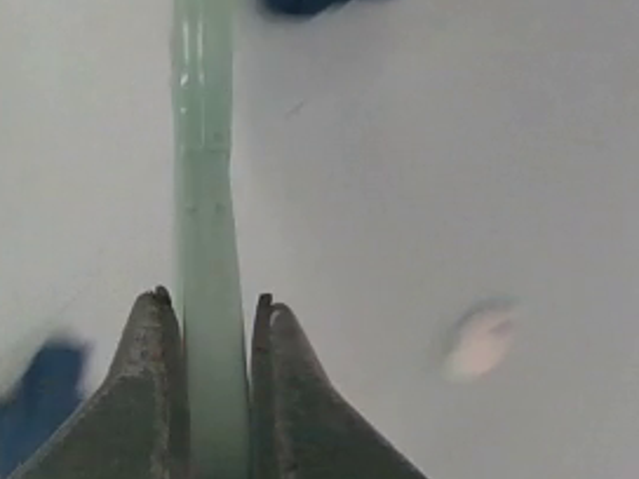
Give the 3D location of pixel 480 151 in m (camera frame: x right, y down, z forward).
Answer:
(0.071, -0.040, 0.461)

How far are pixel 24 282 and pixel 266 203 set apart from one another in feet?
0.333

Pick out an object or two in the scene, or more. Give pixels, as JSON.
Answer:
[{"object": "pale green hand brush", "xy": [203, 62]}]

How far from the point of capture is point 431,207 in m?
0.451

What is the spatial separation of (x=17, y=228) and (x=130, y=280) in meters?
0.049

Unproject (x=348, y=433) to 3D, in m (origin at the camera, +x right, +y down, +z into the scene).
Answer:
(0.002, 0.018, 0.094)

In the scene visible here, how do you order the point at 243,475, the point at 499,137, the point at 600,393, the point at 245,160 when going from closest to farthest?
the point at 243,475
the point at 245,160
the point at 499,137
the point at 600,393

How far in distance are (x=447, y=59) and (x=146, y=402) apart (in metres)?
0.356

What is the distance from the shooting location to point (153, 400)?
100mm

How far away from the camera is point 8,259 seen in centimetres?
33.8

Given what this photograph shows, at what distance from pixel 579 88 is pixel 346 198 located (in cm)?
14.2

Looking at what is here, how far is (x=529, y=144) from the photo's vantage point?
1.569 ft

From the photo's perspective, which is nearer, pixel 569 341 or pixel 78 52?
pixel 78 52

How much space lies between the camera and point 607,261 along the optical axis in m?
0.537

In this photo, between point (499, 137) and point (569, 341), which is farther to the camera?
point (569, 341)

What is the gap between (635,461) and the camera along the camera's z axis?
599 millimetres

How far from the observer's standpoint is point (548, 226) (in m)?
0.502

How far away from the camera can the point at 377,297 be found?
44.5 cm
